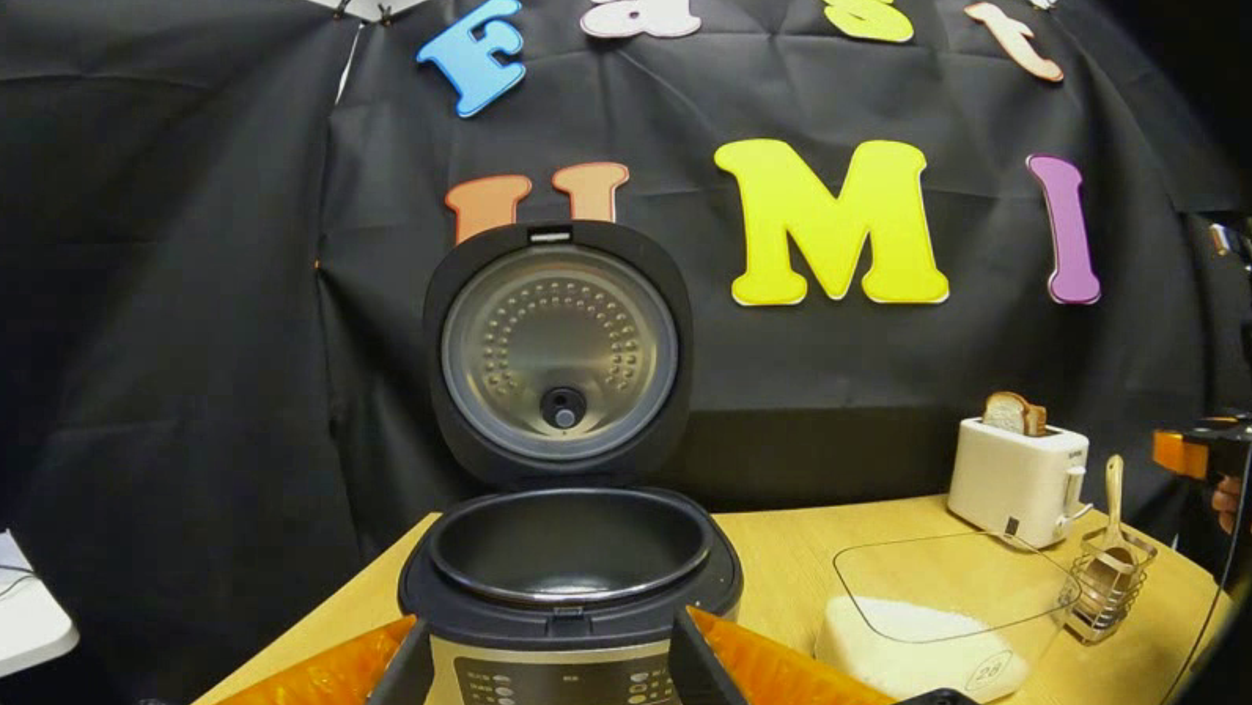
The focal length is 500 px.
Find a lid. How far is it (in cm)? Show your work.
Location: (556, 295)
Edges: (435, 358), (686, 344)
Size in the image = √((686 − 435)² + (358 − 344)²) = 251 px
Physical size ≈ 20.9 cm
Distance = focal length × physical size ÷ size in the image = 500 × 20.9 ÷ 251 = 41.6 cm
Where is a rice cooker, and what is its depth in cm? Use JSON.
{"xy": [556, 570], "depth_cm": 38.9}
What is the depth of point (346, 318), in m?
0.84
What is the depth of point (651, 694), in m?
0.23
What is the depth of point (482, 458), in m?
0.43
